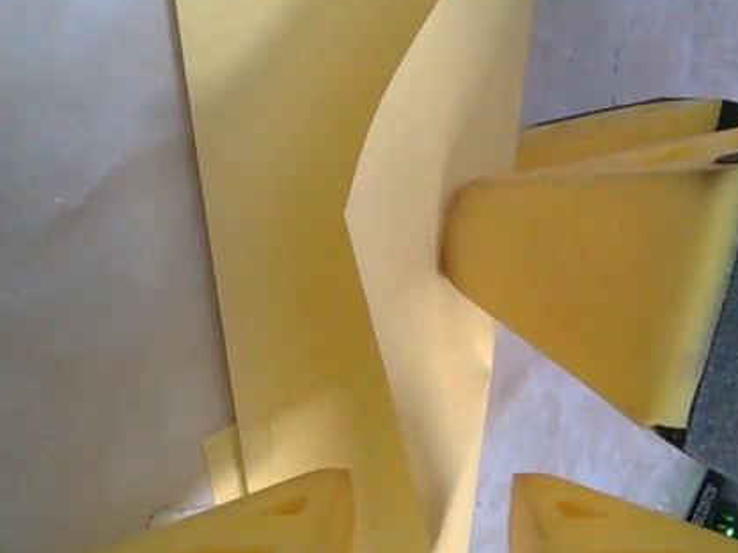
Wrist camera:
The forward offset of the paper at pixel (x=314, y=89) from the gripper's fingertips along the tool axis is 3.6cm.
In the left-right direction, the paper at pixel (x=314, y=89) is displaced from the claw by 1.8cm left.
